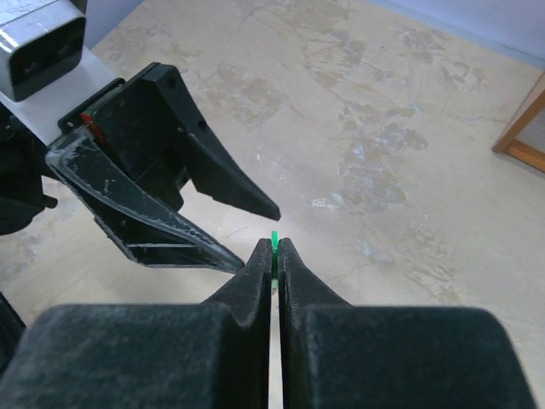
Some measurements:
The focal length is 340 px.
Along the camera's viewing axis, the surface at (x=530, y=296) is 35.7 cm out.
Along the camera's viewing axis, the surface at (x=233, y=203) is 25.4 cm out.
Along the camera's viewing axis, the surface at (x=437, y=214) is 40.5 cm out.
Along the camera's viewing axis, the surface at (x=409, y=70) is 48.5 cm out.
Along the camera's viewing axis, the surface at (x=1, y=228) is 25.9 cm out.
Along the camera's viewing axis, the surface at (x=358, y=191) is 43.3 cm out.
